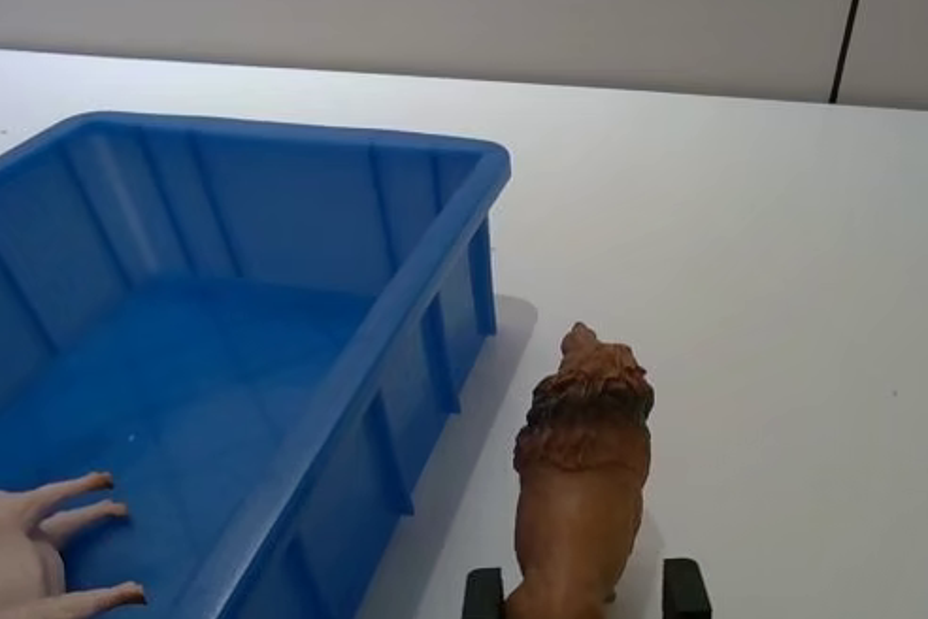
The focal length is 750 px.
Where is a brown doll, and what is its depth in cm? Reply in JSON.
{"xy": [580, 467], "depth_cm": 17.2}
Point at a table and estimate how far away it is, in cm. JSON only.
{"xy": [906, 325], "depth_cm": 30.9}
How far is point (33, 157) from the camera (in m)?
0.266
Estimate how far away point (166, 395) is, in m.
0.272
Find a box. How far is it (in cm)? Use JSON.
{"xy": [248, 133], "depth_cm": 27.6}
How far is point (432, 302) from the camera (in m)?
0.227
